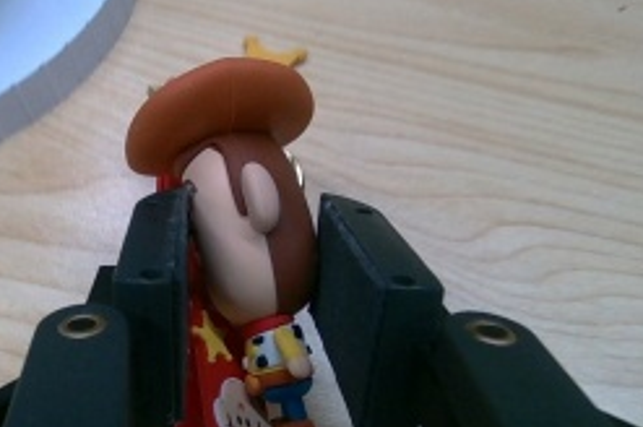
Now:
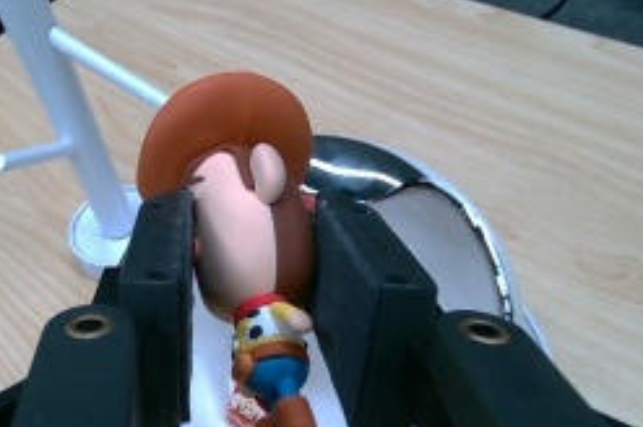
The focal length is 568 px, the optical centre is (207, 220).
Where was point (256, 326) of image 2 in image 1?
moved
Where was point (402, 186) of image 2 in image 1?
out of view
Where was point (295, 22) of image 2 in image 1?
out of view
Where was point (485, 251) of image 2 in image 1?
out of view
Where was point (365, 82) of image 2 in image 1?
out of view
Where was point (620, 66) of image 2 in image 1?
out of view
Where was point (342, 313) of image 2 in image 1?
on the gripper
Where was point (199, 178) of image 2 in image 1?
moved
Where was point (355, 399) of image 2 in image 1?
on the gripper
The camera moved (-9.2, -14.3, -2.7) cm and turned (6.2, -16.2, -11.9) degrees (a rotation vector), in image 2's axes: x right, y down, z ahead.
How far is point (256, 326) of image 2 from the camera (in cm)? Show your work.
In image 1: it moved, so can't triangulate
Depth ≈ 8.9 cm
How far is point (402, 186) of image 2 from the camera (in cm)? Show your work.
In image 1: out of view, so can't triangulate
Depth ≈ 17.1 cm
